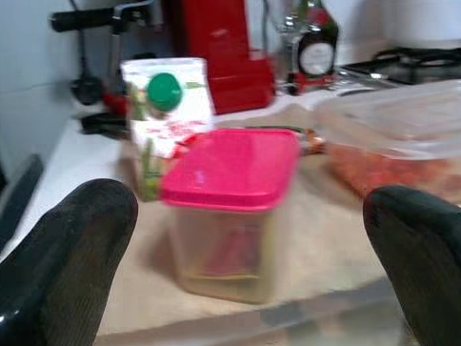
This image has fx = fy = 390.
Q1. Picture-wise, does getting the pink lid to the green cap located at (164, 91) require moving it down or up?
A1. up

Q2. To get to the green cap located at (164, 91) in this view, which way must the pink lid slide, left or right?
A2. left

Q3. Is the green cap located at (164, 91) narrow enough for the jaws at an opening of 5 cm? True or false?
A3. true

